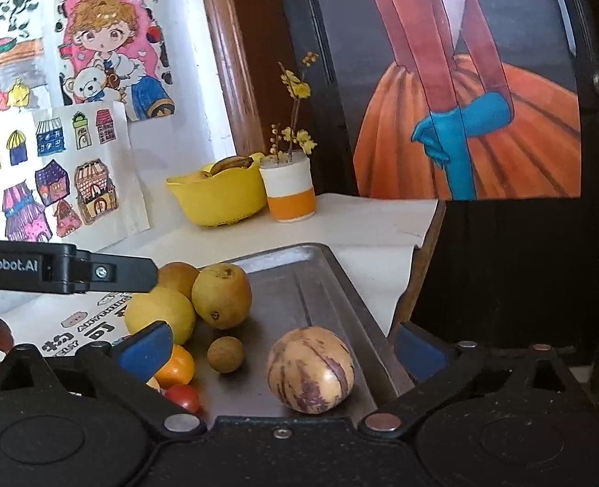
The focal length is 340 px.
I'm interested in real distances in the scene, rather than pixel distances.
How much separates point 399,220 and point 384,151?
1.265ft

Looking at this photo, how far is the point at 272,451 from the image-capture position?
0.162 feet

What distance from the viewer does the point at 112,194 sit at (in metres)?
0.53

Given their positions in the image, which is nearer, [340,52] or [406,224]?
[406,224]

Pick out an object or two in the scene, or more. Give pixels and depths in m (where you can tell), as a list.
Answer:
- metal tray [316,288]: 0.316 m
- fruit [225,353]: 0.223 m
- red cherry tomato [184,398]

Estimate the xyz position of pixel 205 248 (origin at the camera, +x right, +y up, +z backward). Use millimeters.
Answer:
(-143, -7, -510)

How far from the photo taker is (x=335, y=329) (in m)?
0.24

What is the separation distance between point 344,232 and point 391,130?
1.394 ft

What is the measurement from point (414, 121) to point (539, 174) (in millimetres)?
328

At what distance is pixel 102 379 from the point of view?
65 millimetres

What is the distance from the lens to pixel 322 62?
758mm

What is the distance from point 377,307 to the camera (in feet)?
0.89

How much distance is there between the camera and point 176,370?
0.21 meters

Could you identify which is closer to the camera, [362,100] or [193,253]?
[193,253]

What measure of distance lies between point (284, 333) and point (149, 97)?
0.56m

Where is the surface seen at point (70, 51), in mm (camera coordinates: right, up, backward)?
(-389, 332, -422)

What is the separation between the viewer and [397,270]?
0.32 meters
